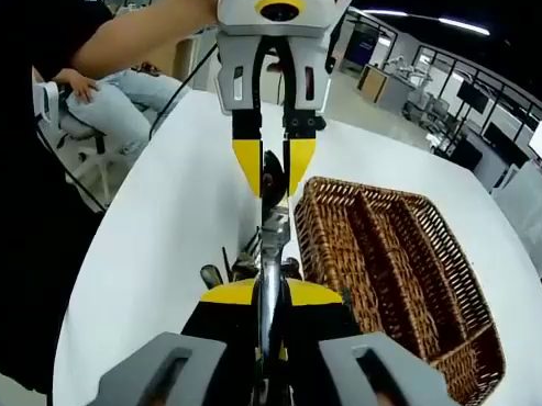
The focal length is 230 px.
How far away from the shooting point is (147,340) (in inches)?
5.94

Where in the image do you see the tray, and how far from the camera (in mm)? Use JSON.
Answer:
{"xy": [419, 266], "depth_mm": 268}

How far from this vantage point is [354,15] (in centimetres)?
417.5

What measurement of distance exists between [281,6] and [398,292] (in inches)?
10.47

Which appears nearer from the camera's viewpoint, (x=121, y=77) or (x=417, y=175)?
(x=417, y=175)

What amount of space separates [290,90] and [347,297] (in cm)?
21.1

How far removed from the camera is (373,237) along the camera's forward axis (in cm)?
26.5

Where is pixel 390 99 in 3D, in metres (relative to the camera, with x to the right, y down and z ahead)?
(2.393, -1.998, 3.842)

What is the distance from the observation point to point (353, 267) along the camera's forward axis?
0.263 meters

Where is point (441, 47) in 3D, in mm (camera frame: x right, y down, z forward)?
(4233, -3643, 3559)

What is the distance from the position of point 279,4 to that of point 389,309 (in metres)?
0.283

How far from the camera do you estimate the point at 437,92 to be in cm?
402.4

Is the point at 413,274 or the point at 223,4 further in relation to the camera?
the point at 413,274

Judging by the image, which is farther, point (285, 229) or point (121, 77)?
point (121, 77)

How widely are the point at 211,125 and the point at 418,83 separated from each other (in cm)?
572.2

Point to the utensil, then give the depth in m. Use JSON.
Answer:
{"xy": [272, 249], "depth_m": 0.151}

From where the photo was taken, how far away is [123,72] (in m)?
0.772

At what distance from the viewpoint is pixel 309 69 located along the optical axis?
6.07 inches

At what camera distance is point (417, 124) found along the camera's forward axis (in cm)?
407.7
